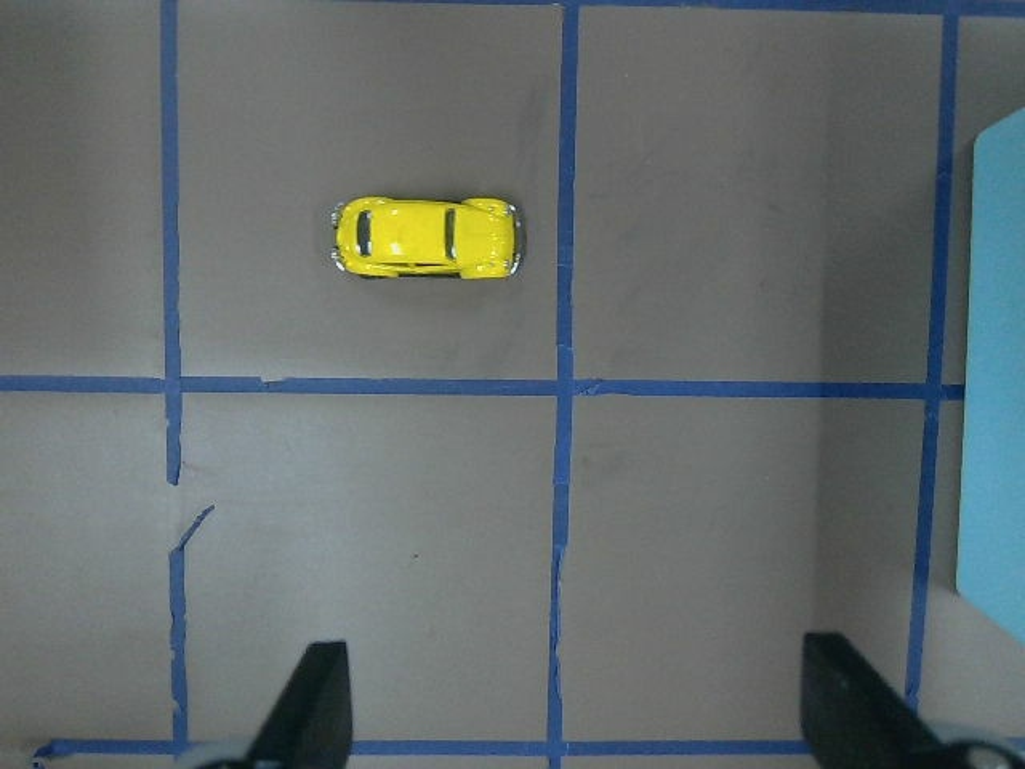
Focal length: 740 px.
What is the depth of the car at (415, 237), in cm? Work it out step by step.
Real size ≈ 11.0 cm
Edges: (335, 237), (521, 237)
Apparent size = 521 - 335 = 186 px
Depth = focal length · real size / apparent size = 740 · 11.0 / 186 = 43.8 cm
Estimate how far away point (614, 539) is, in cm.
48.1
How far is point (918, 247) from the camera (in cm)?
47.0
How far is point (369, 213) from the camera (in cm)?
43.4
